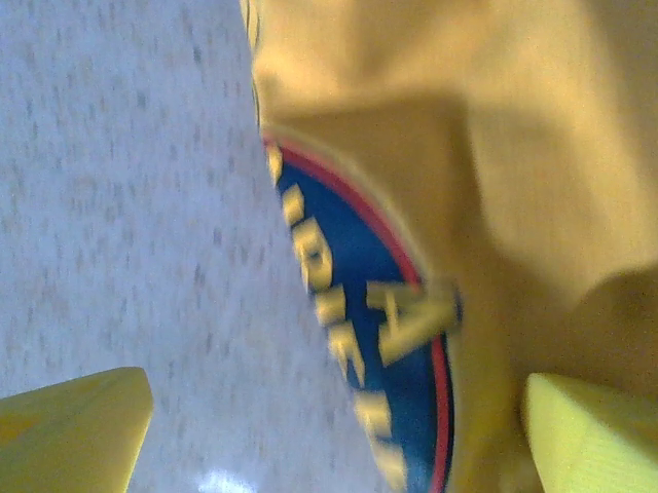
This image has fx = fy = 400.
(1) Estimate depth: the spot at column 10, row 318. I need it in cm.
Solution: approx. 15.5 cm
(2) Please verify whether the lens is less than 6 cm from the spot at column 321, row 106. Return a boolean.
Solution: false
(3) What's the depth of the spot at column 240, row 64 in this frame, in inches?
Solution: approx. 5.7 in
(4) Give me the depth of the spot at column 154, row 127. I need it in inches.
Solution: approx. 5.8 in
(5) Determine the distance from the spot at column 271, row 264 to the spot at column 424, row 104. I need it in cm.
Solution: approx. 7.7 cm
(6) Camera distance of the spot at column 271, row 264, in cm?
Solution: approx. 14.4 cm
